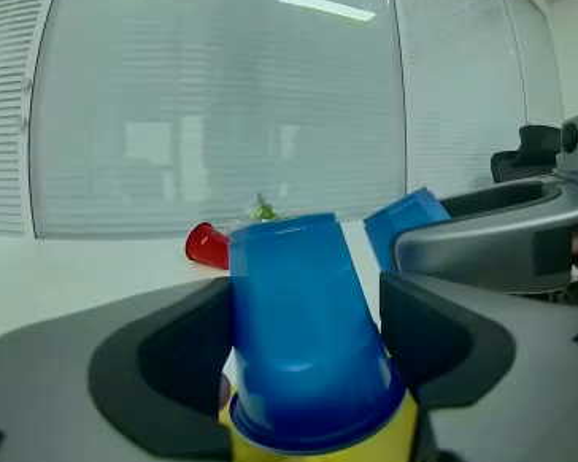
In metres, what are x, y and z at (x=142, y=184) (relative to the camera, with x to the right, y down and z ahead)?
(-0.346, -0.092, 0.515)

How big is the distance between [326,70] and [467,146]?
71.5 centimetres

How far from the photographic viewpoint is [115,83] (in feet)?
1.380

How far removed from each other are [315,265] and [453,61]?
1.130 m

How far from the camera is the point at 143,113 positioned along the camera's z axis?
1.527 ft

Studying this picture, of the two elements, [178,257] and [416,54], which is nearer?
[178,257]

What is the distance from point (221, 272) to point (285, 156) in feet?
1.113

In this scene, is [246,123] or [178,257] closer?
[178,257]

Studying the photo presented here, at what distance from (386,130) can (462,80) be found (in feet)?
1.716

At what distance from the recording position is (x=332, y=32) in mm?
529

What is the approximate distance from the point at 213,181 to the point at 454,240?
1.811 ft

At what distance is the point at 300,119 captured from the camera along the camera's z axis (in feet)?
1.911

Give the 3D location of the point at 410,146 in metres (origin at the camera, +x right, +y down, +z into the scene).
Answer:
(0.404, -0.262, 0.703)

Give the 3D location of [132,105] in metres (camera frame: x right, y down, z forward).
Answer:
(-0.371, -0.267, 0.451)

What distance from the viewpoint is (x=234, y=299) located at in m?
0.092

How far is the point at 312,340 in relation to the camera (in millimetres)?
80

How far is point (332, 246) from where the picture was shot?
85 mm

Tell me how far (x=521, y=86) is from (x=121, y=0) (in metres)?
1.969

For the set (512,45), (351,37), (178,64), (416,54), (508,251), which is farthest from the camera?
(512,45)

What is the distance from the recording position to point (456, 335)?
2.11 inches

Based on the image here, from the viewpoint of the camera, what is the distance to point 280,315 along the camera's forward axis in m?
0.081

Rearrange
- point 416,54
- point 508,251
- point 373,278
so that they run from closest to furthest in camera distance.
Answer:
point 508,251
point 373,278
point 416,54

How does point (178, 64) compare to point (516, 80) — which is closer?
point (178, 64)
